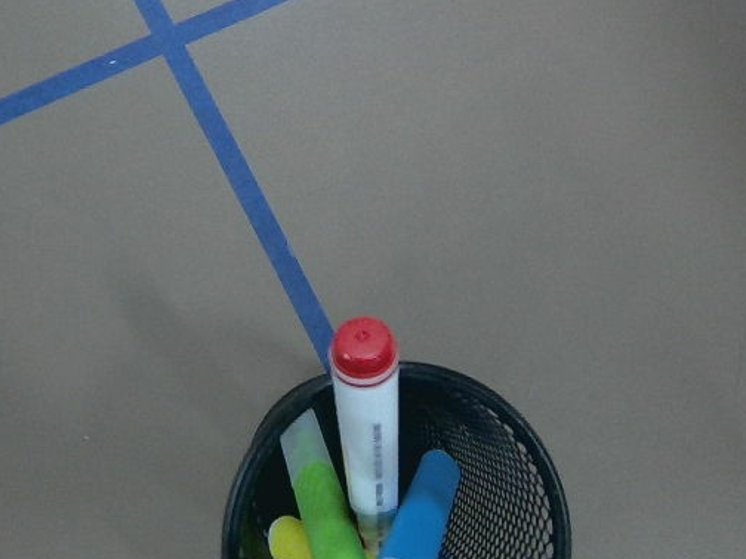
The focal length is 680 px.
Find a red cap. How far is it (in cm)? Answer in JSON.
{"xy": [364, 345], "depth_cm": 14.9}
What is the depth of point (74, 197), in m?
0.271
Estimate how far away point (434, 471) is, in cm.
22.7
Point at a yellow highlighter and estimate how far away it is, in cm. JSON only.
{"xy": [289, 546], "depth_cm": 21.6}
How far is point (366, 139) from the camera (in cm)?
29.0
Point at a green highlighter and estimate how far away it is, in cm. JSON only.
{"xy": [338, 556], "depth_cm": 18.6}
